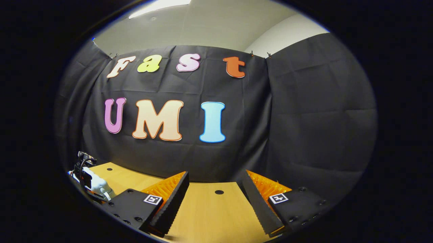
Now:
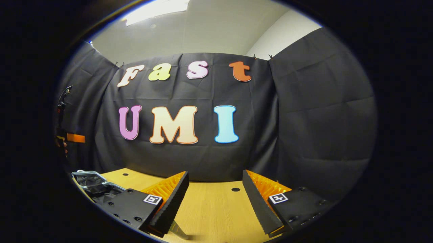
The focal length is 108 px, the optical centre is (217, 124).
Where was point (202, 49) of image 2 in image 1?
[197, 43]
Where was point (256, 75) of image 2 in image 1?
[251, 72]
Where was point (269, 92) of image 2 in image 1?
[262, 91]
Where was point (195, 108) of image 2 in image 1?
[181, 103]
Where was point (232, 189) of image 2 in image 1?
[215, 191]
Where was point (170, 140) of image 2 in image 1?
[153, 136]
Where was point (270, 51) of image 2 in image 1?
[269, 49]
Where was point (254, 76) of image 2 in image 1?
[249, 73]
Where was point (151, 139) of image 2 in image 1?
[134, 134]
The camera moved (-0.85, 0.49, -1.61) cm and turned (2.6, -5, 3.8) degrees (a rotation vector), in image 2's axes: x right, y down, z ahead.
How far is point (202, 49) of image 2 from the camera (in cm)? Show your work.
Same point in image 1: (197, 43)
Lens distortion: too large to triangulate
Depth by eye ≈ 59.5 cm
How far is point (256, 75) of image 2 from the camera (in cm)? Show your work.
Same point in image 1: (251, 72)
Lens distortion: too large to triangulate
Depth by eye ≈ 24.9 cm
